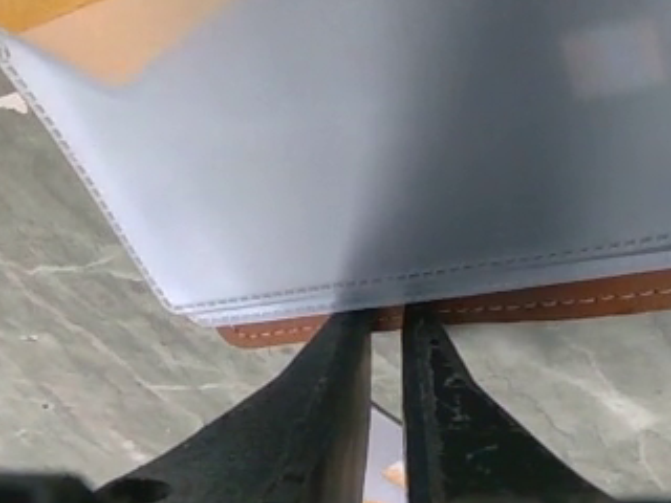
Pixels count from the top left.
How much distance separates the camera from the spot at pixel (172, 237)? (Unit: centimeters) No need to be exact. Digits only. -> 14
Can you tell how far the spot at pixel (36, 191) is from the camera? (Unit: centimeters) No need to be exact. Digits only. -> 16
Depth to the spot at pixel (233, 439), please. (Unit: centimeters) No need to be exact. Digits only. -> 9
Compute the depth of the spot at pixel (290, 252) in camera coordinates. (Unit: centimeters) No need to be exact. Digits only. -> 13
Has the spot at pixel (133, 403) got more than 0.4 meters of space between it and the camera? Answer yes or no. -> no
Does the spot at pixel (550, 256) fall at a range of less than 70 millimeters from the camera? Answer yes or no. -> no
